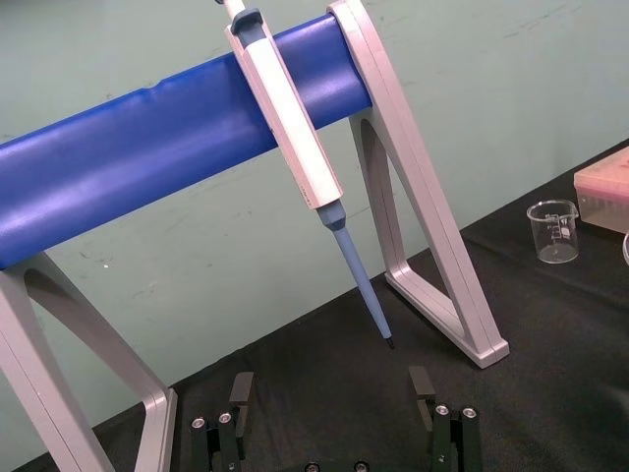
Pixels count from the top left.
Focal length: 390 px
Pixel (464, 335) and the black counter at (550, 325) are 6.0 centimeters apart.
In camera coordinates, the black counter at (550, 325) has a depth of 27.6 centimeters.
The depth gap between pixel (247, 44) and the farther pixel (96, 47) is 31.6 centimeters.
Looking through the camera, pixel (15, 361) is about 24.1 centimeters away.
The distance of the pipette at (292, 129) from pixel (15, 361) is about 22.4 centimeters.
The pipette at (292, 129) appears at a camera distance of 22.7 centimeters.
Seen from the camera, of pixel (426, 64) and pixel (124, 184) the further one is pixel (426, 64).
